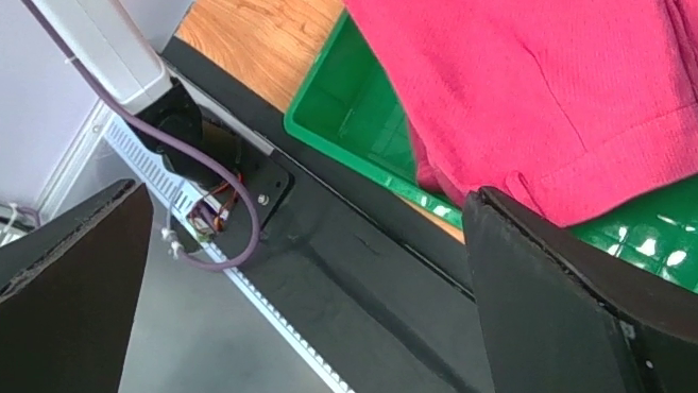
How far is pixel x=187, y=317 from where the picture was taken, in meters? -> Roughly 0.711 m.
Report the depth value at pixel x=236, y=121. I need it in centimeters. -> Roughly 76.1 cm.
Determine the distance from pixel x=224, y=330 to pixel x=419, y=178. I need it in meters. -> Roughly 0.257 m.
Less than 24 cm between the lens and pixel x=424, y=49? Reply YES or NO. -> NO.
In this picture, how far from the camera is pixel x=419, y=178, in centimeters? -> Roughly 55.8 cm.
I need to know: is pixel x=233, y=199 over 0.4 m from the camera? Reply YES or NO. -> YES.
